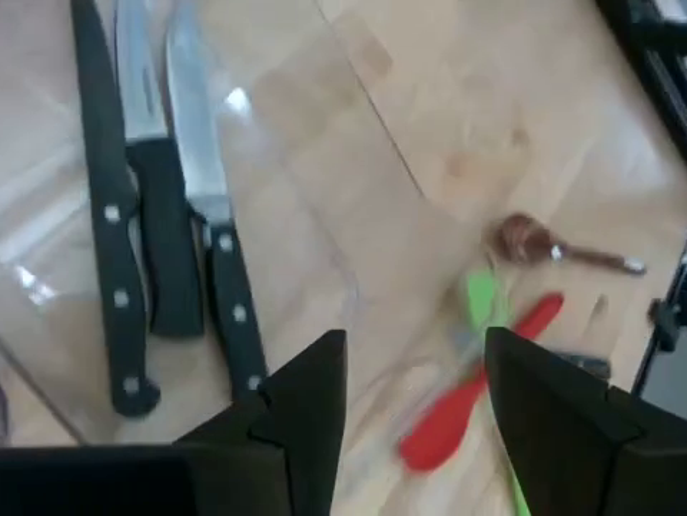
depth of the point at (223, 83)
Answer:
25.6 cm
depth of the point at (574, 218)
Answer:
40.0 cm
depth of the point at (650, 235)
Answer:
45.9 cm
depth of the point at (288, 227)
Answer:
26.6 cm
